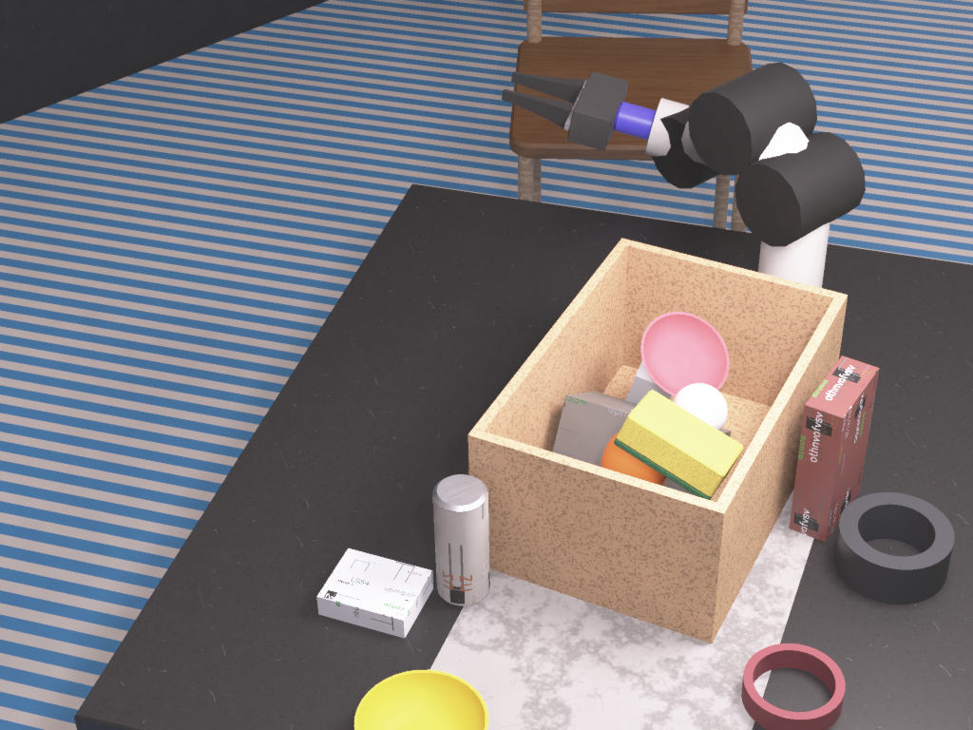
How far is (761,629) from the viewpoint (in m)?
1.647

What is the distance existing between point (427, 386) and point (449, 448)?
0.377 feet

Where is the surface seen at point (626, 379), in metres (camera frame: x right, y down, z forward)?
(0.162, 0.017, 1.959)

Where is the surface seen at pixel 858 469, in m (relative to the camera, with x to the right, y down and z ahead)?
(0.388, 0.109, 1.765)

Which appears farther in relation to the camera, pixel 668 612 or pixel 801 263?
pixel 801 263

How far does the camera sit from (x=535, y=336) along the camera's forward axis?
6.678ft

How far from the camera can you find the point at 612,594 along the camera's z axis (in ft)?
5.440

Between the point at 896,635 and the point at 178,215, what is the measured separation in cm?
231.9

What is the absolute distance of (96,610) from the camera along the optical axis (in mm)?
2690

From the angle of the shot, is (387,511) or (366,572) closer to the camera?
(366,572)

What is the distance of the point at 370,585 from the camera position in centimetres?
166.7

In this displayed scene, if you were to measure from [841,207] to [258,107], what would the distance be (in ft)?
7.645

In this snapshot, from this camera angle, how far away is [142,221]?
360.0 cm

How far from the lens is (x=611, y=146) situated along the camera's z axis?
9.566 feet

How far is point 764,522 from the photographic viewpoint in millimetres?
1711

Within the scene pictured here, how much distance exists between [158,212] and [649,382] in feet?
6.746
